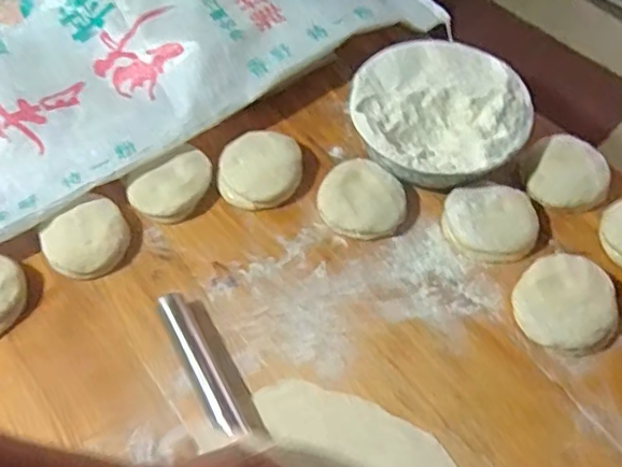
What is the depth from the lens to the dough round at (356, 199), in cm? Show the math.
Edges: (316, 199), (407, 199)
True size across the line of sight: about 10.2 cm
Apparent size = 407 - 316 = 91 px
Focal length: about 630 px
Depth = focal length * true size / apparent size = 630 * 10.2 / 91 = 70.6 cm
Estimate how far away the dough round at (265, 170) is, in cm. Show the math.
Edges: (217, 170), (302, 170)
True size across the line of sight: about 10.0 cm
Apparent size = 302 - 217 = 85 px
Depth = focal length * true size / apparent size = 630 * 10.0 / 85 = 74.1 cm
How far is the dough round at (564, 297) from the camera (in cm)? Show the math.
Edges: (511, 303), (617, 303)
True size across the line of sight: about 10.8 cm
Apparent size = 617 - 511 = 106 px
Depth = focal length * true size / apparent size = 630 * 10.8 / 106 = 64.2 cm
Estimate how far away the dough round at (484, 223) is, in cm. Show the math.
Edges: (440, 223), (539, 223)
True size across the line of sight: about 10.7 cm
Apparent size = 539 - 440 = 99 px
Depth = focal length * true size / apparent size = 630 * 10.7 / 99 = 68.1 cm
